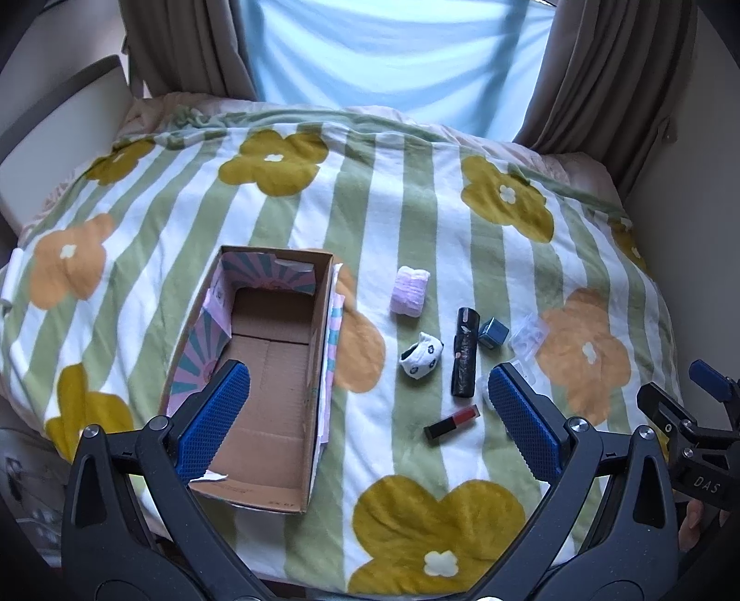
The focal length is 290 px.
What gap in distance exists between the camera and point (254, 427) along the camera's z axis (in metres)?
0.319

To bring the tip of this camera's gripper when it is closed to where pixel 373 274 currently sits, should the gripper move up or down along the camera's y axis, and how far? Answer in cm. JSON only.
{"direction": "up", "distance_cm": 5.2}

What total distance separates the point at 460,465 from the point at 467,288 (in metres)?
0.302

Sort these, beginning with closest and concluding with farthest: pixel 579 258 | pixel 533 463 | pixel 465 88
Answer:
pixel 533 463 < pixel 579 258 < pixel 465 88

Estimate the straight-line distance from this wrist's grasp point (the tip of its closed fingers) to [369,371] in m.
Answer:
0.282

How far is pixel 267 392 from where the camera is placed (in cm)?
35.3

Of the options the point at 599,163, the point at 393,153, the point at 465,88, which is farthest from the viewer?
the point at 465,88

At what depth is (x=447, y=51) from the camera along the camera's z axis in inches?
29.01

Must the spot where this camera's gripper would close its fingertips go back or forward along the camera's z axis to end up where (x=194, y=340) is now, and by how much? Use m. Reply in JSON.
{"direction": "forward", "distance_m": 0.168}

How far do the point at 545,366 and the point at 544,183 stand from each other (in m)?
0.542

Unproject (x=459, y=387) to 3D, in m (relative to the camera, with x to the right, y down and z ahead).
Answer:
(0.133, 0.152, 0.386)

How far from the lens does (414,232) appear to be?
1.750 feet

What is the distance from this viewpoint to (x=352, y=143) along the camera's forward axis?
25.43 inches

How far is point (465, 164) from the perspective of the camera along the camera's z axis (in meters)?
0.650

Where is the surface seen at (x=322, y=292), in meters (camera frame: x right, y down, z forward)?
(-0.062, 0.012, 0.371)

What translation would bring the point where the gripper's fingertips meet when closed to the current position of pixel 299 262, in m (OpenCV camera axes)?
(-0.098, -0.064, 0.256)

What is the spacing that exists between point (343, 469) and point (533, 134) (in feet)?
3.507

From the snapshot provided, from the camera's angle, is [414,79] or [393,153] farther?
[414,79]

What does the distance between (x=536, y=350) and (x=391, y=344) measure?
0.270 meters

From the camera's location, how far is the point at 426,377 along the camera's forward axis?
40.4 cm

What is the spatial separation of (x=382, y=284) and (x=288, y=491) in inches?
13.86

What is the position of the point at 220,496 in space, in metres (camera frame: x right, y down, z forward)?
(-0.144, 0.205, 0.188)

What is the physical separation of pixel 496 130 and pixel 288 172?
34.96 inches

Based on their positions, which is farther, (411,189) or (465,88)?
(465,88)

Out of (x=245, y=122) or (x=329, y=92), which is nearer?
(x=245, y=122)

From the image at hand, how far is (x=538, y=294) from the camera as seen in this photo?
0.495 metres

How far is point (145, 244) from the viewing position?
17.37 inches
